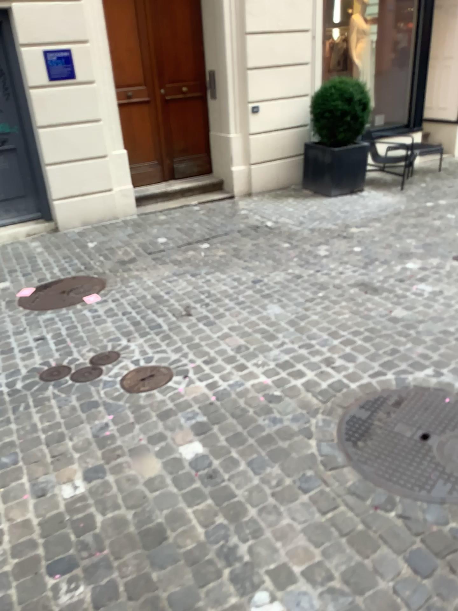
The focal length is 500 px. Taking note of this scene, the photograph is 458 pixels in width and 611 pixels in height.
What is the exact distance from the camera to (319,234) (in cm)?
488

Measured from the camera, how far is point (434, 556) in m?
1.58

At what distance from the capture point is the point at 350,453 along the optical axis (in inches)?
80.2

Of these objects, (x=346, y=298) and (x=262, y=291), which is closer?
(x=346, y=298)

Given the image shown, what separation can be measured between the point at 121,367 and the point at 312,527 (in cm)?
154

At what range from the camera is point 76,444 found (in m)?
2.30

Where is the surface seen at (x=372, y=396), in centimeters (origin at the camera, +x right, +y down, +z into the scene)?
(69, 46, 238)

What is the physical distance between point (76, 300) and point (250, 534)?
8.87ft

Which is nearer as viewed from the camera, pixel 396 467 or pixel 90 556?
pixel 90 556

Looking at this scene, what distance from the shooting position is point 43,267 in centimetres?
477

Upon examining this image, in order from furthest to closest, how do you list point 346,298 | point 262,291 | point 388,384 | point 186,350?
point 262,291, point 346,298, point 186,350, point 388,384

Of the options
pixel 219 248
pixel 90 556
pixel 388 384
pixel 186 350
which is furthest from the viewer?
pixel 219 248

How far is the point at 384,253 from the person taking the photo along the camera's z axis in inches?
167

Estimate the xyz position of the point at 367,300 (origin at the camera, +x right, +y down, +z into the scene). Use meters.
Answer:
(0.94, 0.01, 3.37)

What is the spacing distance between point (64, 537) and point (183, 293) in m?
2.23

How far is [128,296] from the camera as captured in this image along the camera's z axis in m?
3.92

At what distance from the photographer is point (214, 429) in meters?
2.29

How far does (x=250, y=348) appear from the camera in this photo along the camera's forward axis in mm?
2934

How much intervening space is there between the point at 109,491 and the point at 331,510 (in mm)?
867

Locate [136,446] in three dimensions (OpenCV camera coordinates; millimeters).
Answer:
(-413, 661, 2234)

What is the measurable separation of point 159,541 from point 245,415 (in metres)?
0.75

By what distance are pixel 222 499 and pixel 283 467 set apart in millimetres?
285
